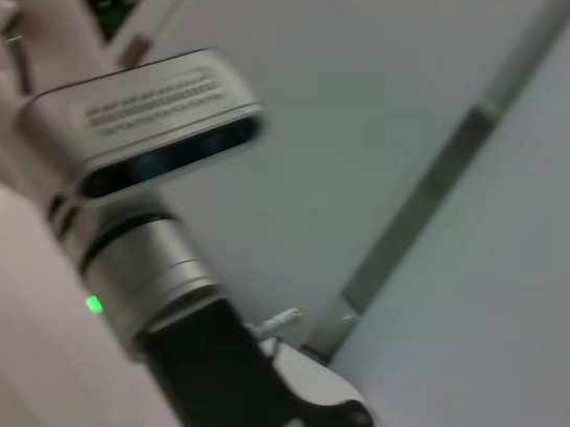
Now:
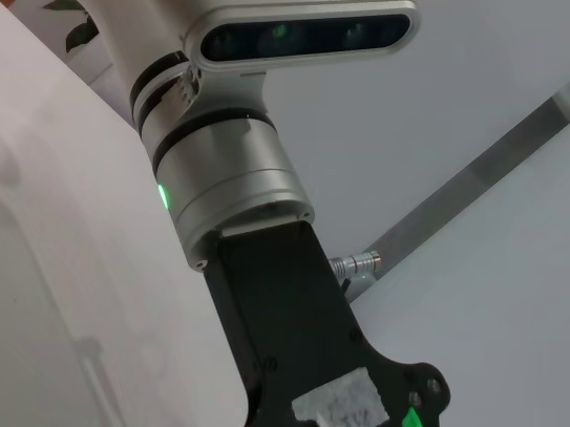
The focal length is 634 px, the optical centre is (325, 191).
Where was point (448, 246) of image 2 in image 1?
[415, 267]
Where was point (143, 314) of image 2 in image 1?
[118, 413]
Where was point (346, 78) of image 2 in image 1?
[279, 135]
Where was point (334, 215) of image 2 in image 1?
[301, 265]
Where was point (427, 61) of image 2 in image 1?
[349, 102]
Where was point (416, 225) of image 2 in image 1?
[381, 254]
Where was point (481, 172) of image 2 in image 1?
[428, 190]
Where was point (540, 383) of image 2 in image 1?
[522, 378]
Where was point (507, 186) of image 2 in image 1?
[454, 197]
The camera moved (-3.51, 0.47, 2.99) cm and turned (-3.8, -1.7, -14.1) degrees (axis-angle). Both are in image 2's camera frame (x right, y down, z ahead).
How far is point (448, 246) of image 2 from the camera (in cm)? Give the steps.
In image 1: (415, 267)
Lens distortion: small
Corrected for the turn = (415, 267) rotated by (3.8, 1.7, 14.1) degrees = (417, 247)
Shift in x = 417 − 448 = -31 px
Pixels from centre = 417 − 325 = 92 px
Depth = (focal length × move right − pixels from centre × move ahead) ÷ shift = (634 × (-3.51) − 92 × 2.99) ÷ (-31) = (-2225.34 − 275.08) ÷ (-31) = -2500.42 ÷ (-31) = 80.7 cm
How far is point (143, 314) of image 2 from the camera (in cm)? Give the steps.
In image 1: (118, 413)
Lens distortion: small
Corrected for the turn = (118, 413) rotated by (3.8, 1.7, 14.1) degrees = (101, 312)
Shift in x = 101 − 143 = -42 px
Pixels from centre = 101 − 325 = -224 px
Depth = (focal length × move right − pixels from centre × move ahead) ÷ shift = (634 × (-3.51) − (-224) × 2.99) ÷ (-42) = (-2225.34 − (-669.76)) ÷ (-42) = -1555.58 ÷ (-42) = 37.0 cm
